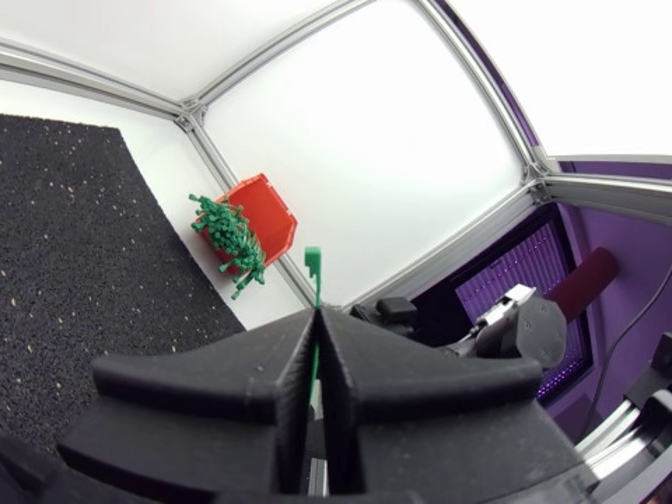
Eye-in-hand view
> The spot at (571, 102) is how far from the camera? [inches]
20 in
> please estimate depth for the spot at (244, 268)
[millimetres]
445 mm
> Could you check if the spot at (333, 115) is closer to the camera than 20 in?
no
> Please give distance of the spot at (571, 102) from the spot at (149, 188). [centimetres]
85 cm
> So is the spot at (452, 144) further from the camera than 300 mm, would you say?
yes
